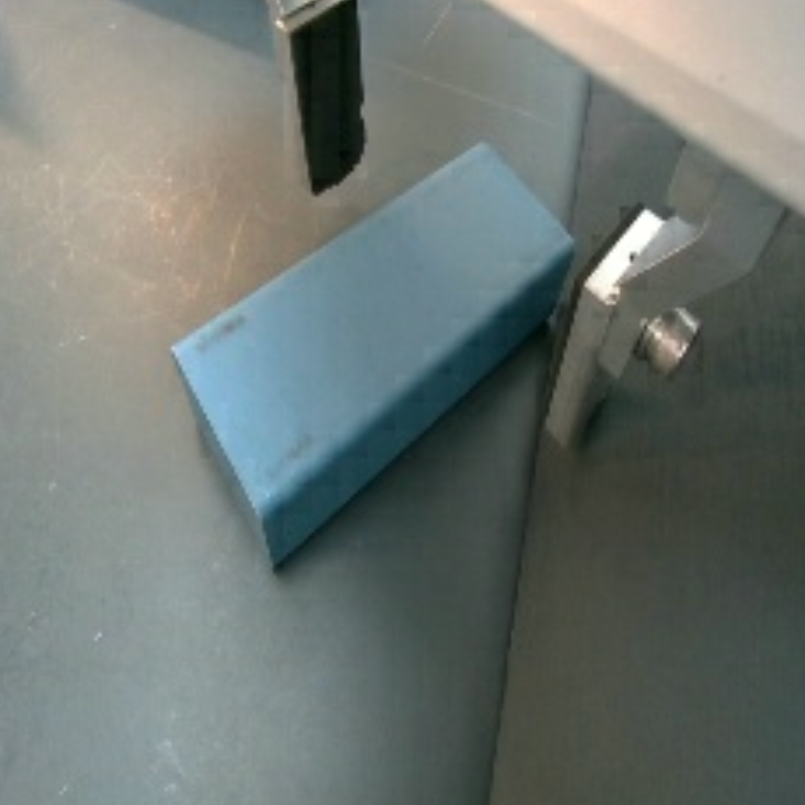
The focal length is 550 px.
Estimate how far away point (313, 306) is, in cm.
13.3
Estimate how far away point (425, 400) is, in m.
0.136
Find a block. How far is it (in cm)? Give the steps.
Position in the image: (306, 390)
Opposite edges: (221, 460), (524, 190)
Apparent size = √((524 - 221)² + (460 - 190)²) = 406 px
Actual size ≈ 9.9 cm
Depth = focal length · actual size / apparent size = 550 · 9.9 / 406 = 13.4 cm
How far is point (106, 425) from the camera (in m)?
0.142
